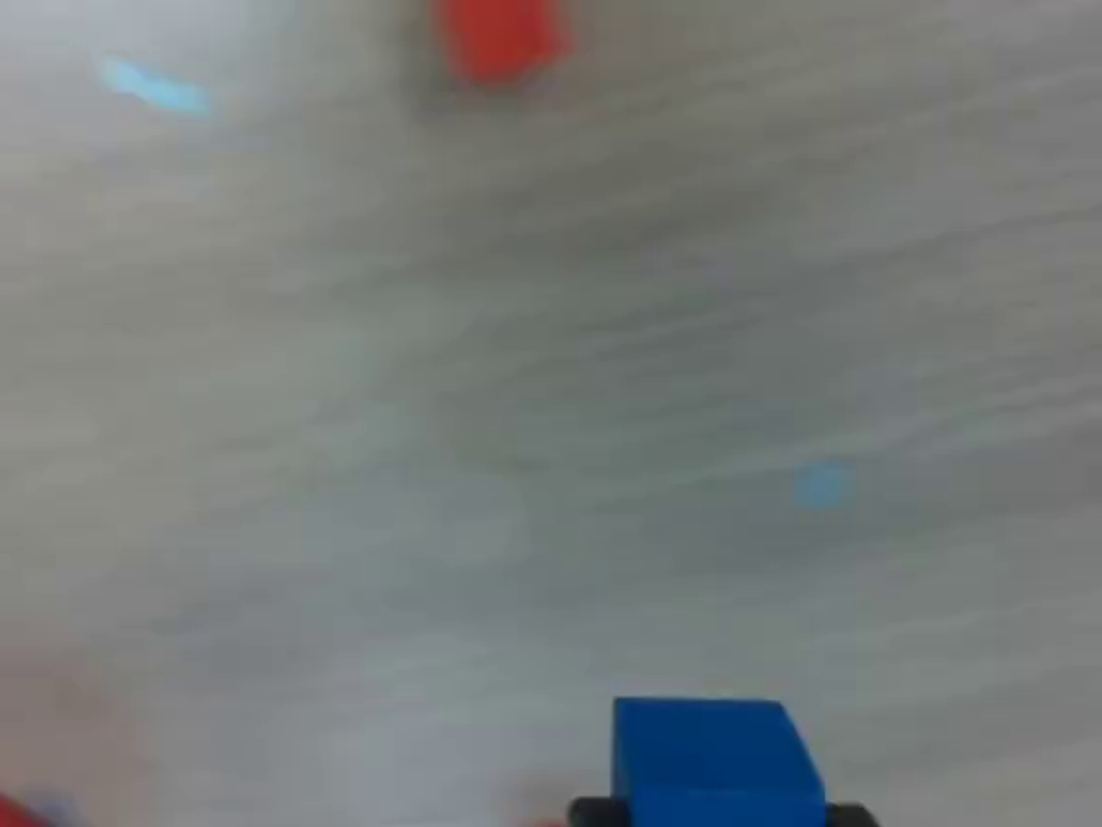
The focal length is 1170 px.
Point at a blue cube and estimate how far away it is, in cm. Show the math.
Location: (720, 783)
Endpoints: (631, 810), (824, 810)
Apparent size = 824 - 631 = 193 px
True size: about 2.4 cm
Distance from the camera = focal length * true size / apparent size = 1170 * 2.4 / 193 = 14.5 cm
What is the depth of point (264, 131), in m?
0.31
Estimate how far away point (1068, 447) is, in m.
0.34
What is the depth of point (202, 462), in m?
0.34
